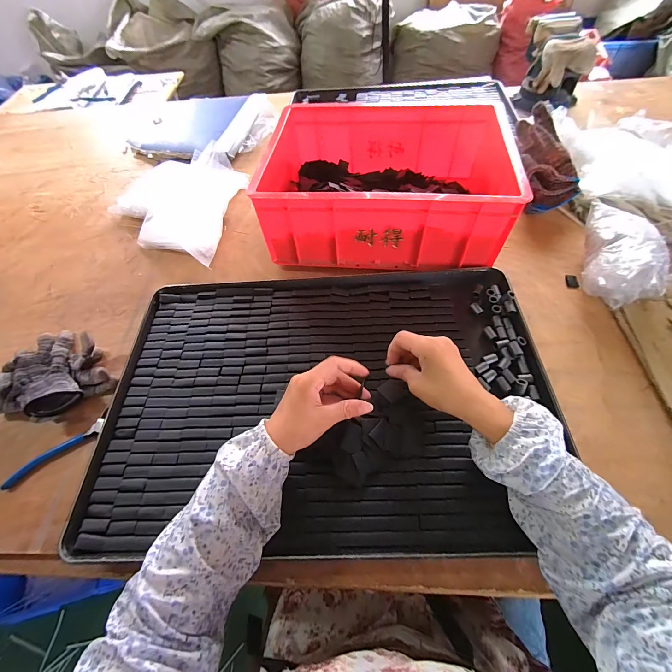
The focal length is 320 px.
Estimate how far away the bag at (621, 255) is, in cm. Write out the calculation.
Edges: (614, 207), (614, 309)
True size ~ 16.2 cm
Apparent size = 309 - 207 = 102 px
Depth = focal length * true size / apparent size = 320 * 16.2 / 102 = 50.8 cm
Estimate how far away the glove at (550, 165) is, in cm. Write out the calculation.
Edges: (540, 102), (555, 208)
True size ~ 21.0 cm
Apparent size = sqrt((555 - 540)**2 + (208 - 102)**2) = 107 px
Depth = focal length * true size / apparent size = 320 * 21.0 / 107 = 62.8 cm
